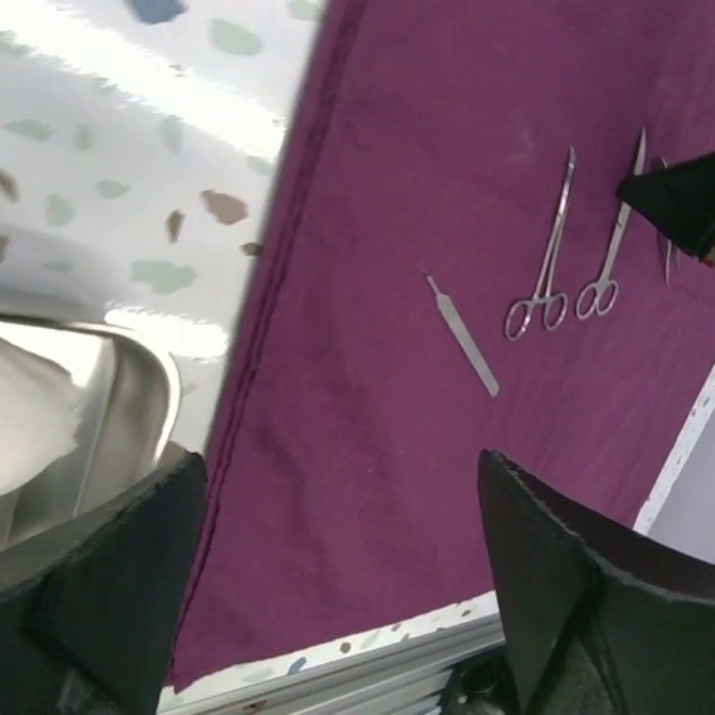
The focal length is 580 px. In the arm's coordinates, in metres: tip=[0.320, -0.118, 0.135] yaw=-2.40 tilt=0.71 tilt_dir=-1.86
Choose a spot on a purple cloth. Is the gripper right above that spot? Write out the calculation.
Purple cloth: at (443, 115)
Where the gripper would land: (168, 304)
Offset right in the picture ≈ 0.144 m
Offset up in the picture ≈ 0.064 m
Picture right, in the arm's axes = (cos(yaw), sin(yaw)) = (cos(-2.40), sin(-2.40)) = (-0.737, -0.675)
Picture up, in the arm's axes = (-sin(yaw), cos(yaw)) = (0.675, -0.737)
Move = offset right * picture right + offset up * picture up = 0.144 * (-0.737, -0.675) + 0.064 * (0.675, -0.737) = (-0.063, -0.144) m
Goal = tip + move = (0.320, -0.118) + (-0.063, -0.144) = (0.257, -0.262) m
Length of the move = sqrt((-0.063)^2 + (-0.144)^2) = 0.157 m
Lined up (within 0.02 m)? 0.157 >= 0.02, so no
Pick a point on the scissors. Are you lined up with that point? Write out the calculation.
Scissors: at (519, 316)
Where the gripper would land: (168, 304)
Offset right in the picture ≈ 0.227 m
Offset up in the picture ≈ -0.066 m
Picture right, in the arm's axes = (cos(yaw), sin(yaw)) = (cos(-2.40), sin(-2.40)) = (-0.737, -0.675)
Picture up, in the arm's axes = (-sin(yaw), cos(yaw)) = (0.675, -0.737)
Move = offset right * picture right + offset up * picture up = 0.227 * (-0.737, -0.675) + (-0.066) * (0.675, -0.737) = (-0.212, -0.105) m
Goal = tip + move = (0.320, -0.118) + (-0.212, -0.105) = (0.108, -0.223) m
Length of the move = sqrt((-0.212)^2 + (-0.105)^2) = 0.237 m
Lined up (within 0.02 m)? 0.237 >= 0.02, so no
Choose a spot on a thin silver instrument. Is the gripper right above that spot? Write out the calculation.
Thin silver instrument: at (446, 306)
Where the gripper would land: (168, 304)
Offset right in the picture ≈ 0.157 m
Offset up in the picture ≈ -0.039 m
Picture right, in the arm's axes = (cos(yaw), sin(yaw)) = (cos(-2.40), sin(-2.40)) = (-0.737, -0.675)
Picture up, in the arm's axes = (-sin(yaw), cos(yaw)) = (0.675, -0.737)
Move = offset right * picture right + offset up * picture up = 0.157 * (-0.737, -0.675) + (-0.039) * (0.675, -0.737) = (-0.142, -0.077) m
Goal = tip + move = (0.320, -0.118) + (-0.142, -0.077) = (0.178, -0.195) m
Length of the move = sqrt((-0.142)^2 + (-0.077)^2) = 0.162 m
Lined up (within 0.02 m)? 0.162 >= 0.02, so no
